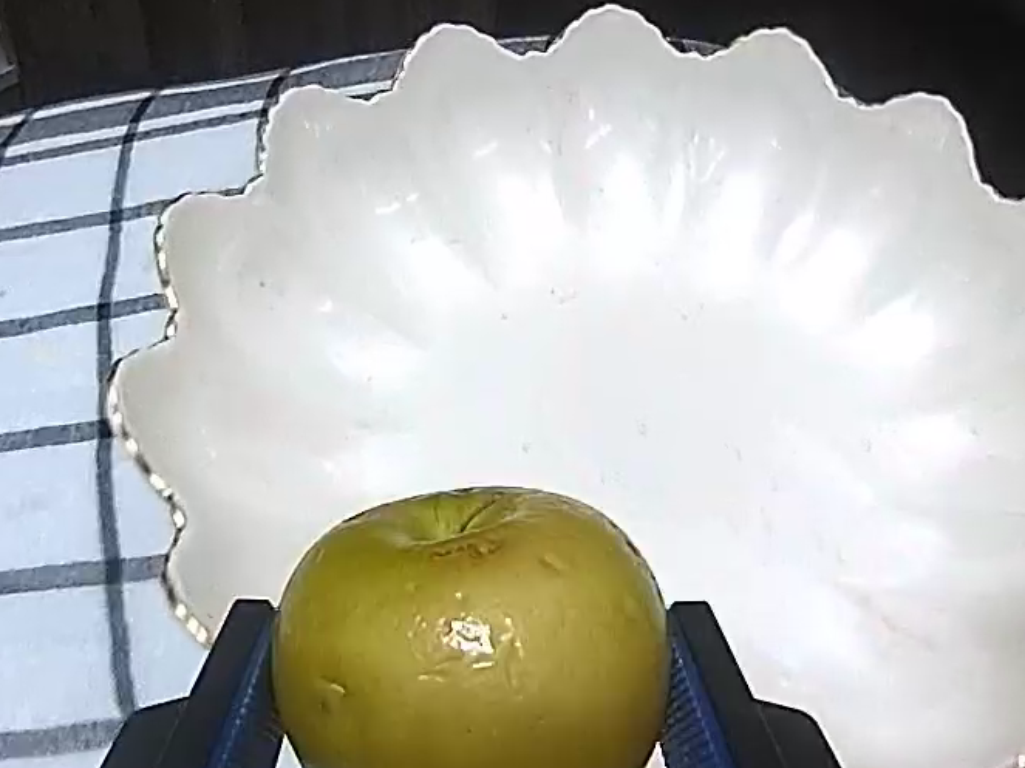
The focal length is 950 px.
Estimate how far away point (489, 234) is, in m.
0.334
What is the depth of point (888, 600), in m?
0.246
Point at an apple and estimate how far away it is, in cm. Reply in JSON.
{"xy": [473, 674], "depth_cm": 9.0}
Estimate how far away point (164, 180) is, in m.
0.378
